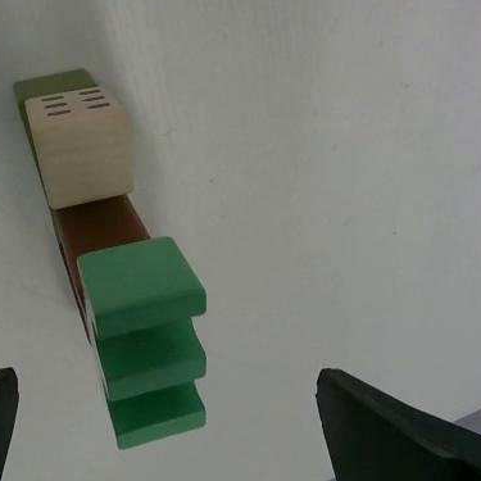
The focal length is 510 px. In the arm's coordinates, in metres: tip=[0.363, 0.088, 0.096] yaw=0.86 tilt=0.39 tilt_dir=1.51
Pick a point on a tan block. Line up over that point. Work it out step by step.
Tan block: pixel (80, 130)
Where the gripper would land: (172, 366)
Error right in the picture ~ -0.012 m
Error up in the picture ~ 0.056 m
Picture right, in the arm's axes = (cos(yaw), sin(yaw)) = (cos(0.86), sin(0.86)) = (0.652, 0.758)
Picture up, in the arm's axes = (-sin(yaw), cos(yaw)) = (-0.758, 0.652)
Move = error right * picture right + error up * picture up = -0.012 * (0.652, 0.758) + 0.056 * (-0.758, 0.652) = (-0.050, 0.027) m
New position = tip + move = (0.363, 0.088) + (-0.050, 0.027) = (0.313, 0.115) m
Length of the move = sqrt((-0.050)**2 + 0.027**2) = 0.057 m
Lined up before moving (within 0.02 m)? 0.057 >= 0.02, so no
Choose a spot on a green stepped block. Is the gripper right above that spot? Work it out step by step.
Green stepped block: pixel (157, 358)
Where the gripper would land: (172, 366)
Error right in the picture ~ -0.005 m
Error up in the picture ~ 0.007 m
Picture right, in the arm's axes = (cos(yaw), sin(yaw)) = (cos(0.86), sin(0.86)) = (0.652, 0.758)
Picture up, in the arm's axes = (-sin(yaw), cos(yaw)) = (-0.758, 0.652)
Move = error right * picture right + error up * picture up = -0.005 * (0.652, 0.758) + 0.007 * (-0.758, 0.652) = (-0.009, 0.001) m
New position = tip + move = (0.363, 0.088) + (-0.009, 0.001) = (0.354, 0.089) m
Length of the move = sqrt((-0.009)**2 + 0.001**2) = 0.009 m
Lined up (within 0.02 m)? 0.009 < 0.02, so yes
